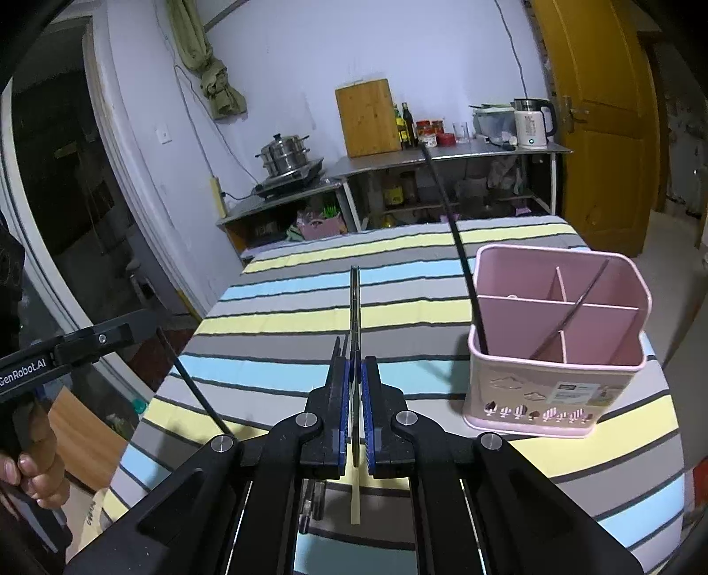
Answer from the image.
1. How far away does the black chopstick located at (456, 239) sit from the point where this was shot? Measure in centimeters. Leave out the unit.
15.5
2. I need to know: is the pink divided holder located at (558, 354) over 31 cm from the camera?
Nope
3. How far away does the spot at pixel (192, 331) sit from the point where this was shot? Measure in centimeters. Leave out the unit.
180.7
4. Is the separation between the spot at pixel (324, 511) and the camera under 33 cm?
Yep
